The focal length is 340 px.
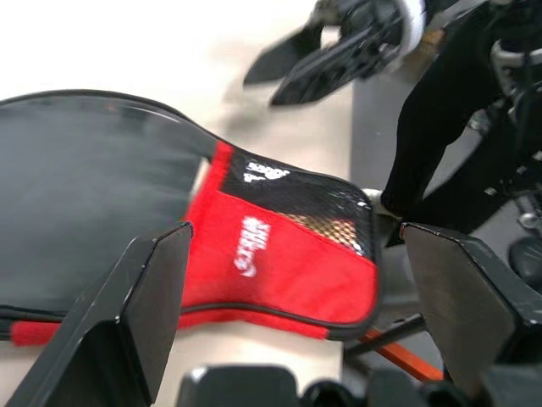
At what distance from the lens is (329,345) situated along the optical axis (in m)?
0.195

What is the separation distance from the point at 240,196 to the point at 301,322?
0.281ft

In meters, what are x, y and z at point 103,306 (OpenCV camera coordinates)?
(-0.030, 0.018, 0.060)

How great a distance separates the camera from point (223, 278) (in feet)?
0.608

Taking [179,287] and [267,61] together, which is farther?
[267,61]

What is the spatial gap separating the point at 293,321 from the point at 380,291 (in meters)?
0.058

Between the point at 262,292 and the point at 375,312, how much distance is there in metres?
0.066

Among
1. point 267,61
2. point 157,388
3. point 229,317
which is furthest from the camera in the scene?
point 267,61

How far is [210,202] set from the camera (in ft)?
0.676

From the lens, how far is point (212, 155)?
9.13 inches

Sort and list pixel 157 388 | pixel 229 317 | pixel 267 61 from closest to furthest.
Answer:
pixel 157 388 → pixel 229 317 → pixel 267 61

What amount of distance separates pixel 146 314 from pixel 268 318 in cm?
13.0

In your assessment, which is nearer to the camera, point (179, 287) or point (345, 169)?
point (179, 287)

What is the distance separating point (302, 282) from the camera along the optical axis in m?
0.196

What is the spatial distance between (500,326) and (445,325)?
19 millimetres

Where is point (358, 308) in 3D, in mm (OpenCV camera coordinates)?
(50, 59, 191)

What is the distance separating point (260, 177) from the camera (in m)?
0.230

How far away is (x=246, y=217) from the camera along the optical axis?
0.208 meters

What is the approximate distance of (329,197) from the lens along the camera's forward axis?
0.235 m

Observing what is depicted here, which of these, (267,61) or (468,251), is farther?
(267,61)

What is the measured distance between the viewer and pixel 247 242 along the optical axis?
0.654 ft

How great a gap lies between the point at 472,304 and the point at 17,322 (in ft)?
0.587

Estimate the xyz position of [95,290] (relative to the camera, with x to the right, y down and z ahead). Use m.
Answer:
(-0.034, 0.016, 0.064)
